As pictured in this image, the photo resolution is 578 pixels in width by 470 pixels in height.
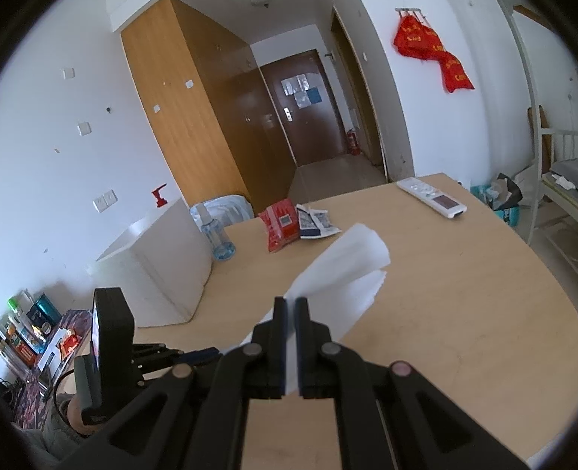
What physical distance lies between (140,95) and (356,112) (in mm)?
2636

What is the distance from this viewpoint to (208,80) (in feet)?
4.733

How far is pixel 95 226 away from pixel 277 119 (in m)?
3.242

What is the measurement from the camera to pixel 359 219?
0.425 metres

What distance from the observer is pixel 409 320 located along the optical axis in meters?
0.213

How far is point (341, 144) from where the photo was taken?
12.272 ft

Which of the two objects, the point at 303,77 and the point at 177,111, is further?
the point at 303,77

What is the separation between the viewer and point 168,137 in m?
1.570

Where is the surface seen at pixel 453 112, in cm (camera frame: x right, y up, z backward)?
(113.2, 86.9, -111.0)

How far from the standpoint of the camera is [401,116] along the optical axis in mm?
1278

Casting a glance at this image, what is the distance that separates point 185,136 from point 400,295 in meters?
1.836

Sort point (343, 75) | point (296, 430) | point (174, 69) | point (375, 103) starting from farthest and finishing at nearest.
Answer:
point (343, 75) > point (375, 103) > point (174, 69) > point (296, 430)

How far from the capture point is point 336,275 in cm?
12.9

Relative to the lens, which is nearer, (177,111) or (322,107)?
(177,111)

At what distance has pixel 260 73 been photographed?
3.176 m

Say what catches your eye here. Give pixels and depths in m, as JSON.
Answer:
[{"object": "white remote", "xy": [431, 202], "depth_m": 0.355}, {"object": "white paper towel", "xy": [345, 267], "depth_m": 0.131}]

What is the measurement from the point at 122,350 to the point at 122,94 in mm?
1999

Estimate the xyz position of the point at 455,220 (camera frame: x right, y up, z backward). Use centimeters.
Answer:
(28.2, 2.9, -31.5)
